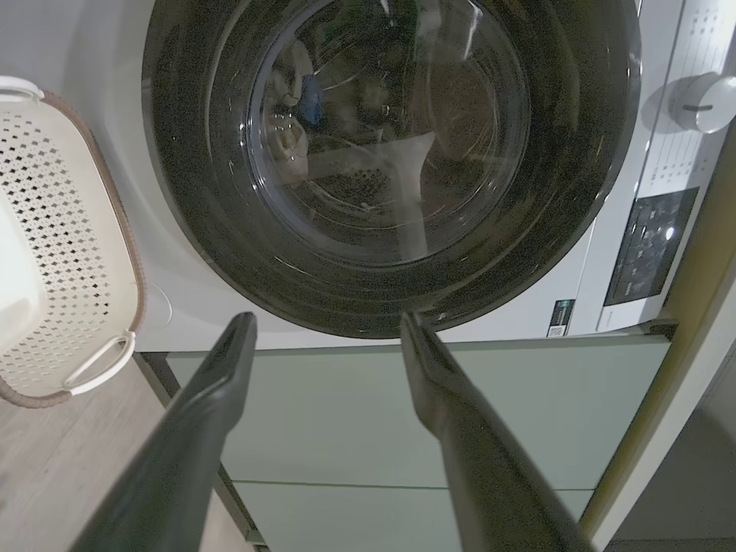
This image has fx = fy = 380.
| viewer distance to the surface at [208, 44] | 33.2 cm |
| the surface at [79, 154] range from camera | 40.6 cm |
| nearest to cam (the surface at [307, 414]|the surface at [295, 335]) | the surface at [295, 335] |
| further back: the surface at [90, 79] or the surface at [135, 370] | the surface at [135, 370] |
